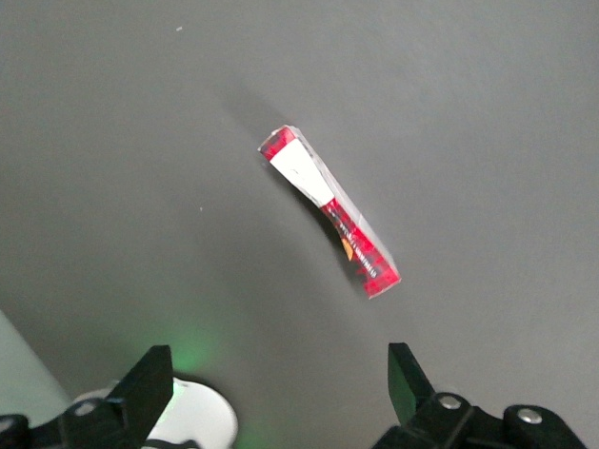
Q: the spot at [253, 244] or the red cookie box at [330, 210] nearer to camera
Tell me briefly.
A: Looks like the red cookie box at [330, 210].
Q: the spot at [497, 96] or the spot at [464, 322] nearer to camera
Tell me briefly.
A: Looks like the spot at [497, 96].
Q: Find out if the spot at [369, 111] is farther than 90 cm from the camera
A: no
Q: distance camera the spot at [573, 235]
Answer in a sentence.
A: I'd estimate 46.2 cm.
